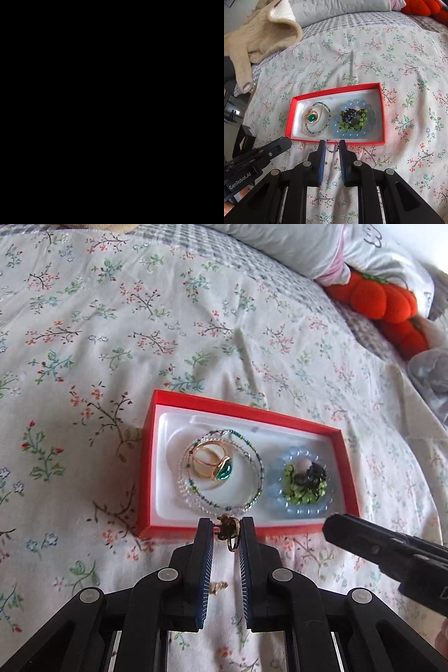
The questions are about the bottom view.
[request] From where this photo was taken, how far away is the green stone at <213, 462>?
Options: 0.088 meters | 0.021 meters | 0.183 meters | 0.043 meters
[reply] 0.183 meters
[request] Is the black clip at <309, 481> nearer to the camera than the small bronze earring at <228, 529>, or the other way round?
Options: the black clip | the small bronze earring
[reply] the small bronze earring
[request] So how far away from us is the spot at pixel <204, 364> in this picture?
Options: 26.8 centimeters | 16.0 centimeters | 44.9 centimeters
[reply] 26.8 centimeters
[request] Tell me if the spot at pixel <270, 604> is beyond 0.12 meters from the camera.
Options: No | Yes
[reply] No
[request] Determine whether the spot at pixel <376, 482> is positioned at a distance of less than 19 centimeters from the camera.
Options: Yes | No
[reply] No
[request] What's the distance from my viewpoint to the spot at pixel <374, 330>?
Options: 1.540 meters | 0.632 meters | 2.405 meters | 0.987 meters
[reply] 0.632 meters
